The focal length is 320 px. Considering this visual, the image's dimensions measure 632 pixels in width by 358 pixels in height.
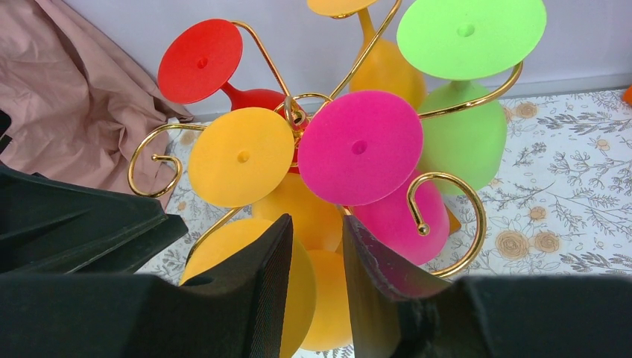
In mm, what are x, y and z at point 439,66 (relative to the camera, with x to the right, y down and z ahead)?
(66, -64, 177)

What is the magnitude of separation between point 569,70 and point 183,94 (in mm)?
558

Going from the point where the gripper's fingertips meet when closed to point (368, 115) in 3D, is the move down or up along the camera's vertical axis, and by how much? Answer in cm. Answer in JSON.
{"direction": "up", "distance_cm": 5.7}

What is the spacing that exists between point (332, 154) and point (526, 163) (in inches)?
15.89

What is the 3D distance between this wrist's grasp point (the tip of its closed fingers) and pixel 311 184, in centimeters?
4.2

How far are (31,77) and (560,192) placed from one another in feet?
2.58

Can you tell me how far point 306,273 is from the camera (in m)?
0.16

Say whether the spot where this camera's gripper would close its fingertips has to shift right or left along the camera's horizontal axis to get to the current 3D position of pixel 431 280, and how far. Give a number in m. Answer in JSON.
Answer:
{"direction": "right", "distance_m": 0.027}

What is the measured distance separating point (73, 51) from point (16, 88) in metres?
0.10

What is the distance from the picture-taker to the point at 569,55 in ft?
1.53

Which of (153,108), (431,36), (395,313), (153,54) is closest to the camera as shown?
(395,313)

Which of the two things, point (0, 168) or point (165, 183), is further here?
point (165, 183)

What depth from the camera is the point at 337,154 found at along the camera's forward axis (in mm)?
186

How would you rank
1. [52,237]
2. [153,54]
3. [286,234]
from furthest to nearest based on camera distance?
[153,54] > [52,237] > [286,234]

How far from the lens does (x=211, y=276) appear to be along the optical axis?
0.08m

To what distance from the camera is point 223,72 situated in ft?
0.76

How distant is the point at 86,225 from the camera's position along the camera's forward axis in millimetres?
165

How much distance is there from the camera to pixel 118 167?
68.0 cm

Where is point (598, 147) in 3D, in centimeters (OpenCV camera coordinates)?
(38.6, -4.9, 44.1)

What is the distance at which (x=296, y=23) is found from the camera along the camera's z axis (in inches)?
18.43

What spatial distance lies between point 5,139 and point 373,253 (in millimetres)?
289

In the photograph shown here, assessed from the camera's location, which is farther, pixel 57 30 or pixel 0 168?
pixel 57 30

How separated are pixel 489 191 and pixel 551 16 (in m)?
0.24

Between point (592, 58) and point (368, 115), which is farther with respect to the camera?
point (592, 58)

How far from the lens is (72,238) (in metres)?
0.16

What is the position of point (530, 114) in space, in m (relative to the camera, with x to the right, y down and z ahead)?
(0.323, -0.105, 0.489)

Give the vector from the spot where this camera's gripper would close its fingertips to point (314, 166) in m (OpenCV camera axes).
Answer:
(-0.002, -0.028, 0.039)
